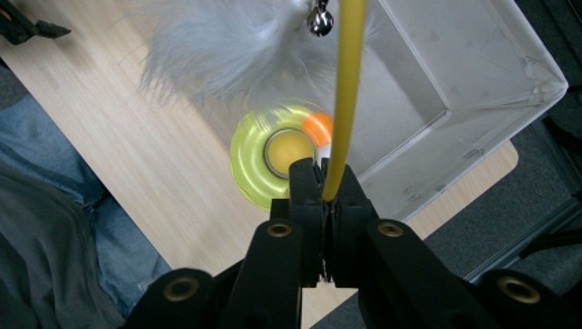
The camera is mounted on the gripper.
Q: ok so the surface at x=442, y=228 and the surface at x=545, y=91, which one is further away from the camera in this shot
Options: the surface at x=545, y=91 | the surface at x=442, y=228
A: the surface at x=442, y=228
Q: For the log: distance between the surface at x=442, y=228 and the surface at x=545, y=91?
Options: 149.4 cm | 98.4 cm
A: 98.4 cm
Q: From where this photo was taken, how far away is the surface at x=475, y=176?
Options: 52.7 cm | 92.3 cm
A: 52.7 cm
Q: is the camera less than 23 cm away from the surface at x=368, y=91
Options: No | Yes
A: No
Q: Find out if the surface at x=391, y=54 is farther than 20 cm from the camera
Options: Yes | No
A: Yes
Q: How far is the surface at x=475, y=176 from the surface at x=397, y=17?
Options: 15.5 cm | 30.7 cm
A: 30.7 cm
Q: i need the depth for the surface at x=397, y=17
Options: 48.8 cm | 29.8 cm | 11.0 cm | 18.1 cm
A: 48.8 cm
Q: how far away is the surface at x=70, y=222 from the camera in this shot
Options: 93.7 cm | 46.4 cm
A: 46.4 cm
